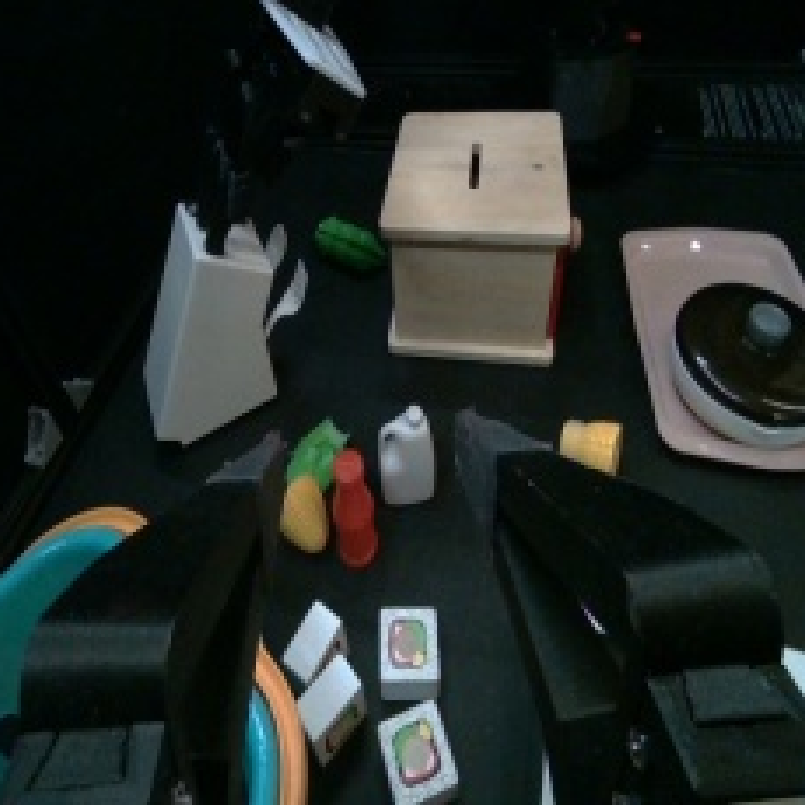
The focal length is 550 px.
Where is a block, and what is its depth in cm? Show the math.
Pixel: (418, 757)
Edge pixels: (388, 763), (449, 748)
Span in pixels = √((449 − 388)² + (763 − 748)²) = 63 px
Physical span ≈ 2.9 cm
Distance from the camera = focal length × physical span / span in pixels = 550 × 2.9 / 63 = 25.3 cm
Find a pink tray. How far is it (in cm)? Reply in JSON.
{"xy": [663, 267], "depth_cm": 43.2}
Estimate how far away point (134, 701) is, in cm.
6.9
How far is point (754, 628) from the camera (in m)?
0.071
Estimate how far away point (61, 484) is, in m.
0.392
